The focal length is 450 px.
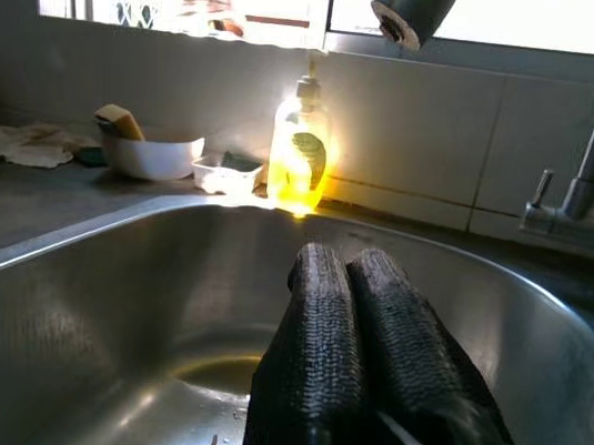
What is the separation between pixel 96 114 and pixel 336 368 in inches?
23.54

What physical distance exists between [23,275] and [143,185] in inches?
9.24

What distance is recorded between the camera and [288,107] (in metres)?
0.544

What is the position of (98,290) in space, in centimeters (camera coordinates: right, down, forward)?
(-18.7, 6.4, 42.6)

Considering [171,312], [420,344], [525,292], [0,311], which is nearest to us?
[420,344]

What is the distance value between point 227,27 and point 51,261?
0.465 meters

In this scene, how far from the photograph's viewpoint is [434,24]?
30.2 cm

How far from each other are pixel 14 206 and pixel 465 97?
48.6 cm

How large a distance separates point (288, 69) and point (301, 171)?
0.483 ft

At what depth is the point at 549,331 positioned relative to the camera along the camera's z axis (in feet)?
1.271

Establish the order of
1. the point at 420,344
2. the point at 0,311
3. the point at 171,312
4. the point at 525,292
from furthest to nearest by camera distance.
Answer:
the point at 171,312 → the point at 525,292 → the point at 0,311 → the point at 420,344

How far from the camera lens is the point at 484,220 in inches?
20.90

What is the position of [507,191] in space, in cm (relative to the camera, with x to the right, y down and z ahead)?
(24.2, -3.6, 51.3)

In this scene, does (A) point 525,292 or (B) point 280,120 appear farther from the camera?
(B) point 280,120

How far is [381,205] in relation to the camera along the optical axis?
22.65 inches

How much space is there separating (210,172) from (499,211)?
0.352 meters

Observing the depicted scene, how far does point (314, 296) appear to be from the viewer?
0.238 feet

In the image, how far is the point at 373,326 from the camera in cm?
6.9

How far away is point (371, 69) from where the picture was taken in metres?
0.541

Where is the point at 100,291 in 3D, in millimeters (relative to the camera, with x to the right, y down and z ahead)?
(-186, 65, 430)

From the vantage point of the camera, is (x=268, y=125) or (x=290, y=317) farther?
(x=268, y=125)

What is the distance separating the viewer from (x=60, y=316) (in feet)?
1.285

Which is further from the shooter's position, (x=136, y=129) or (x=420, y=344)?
(x=136, y=129)
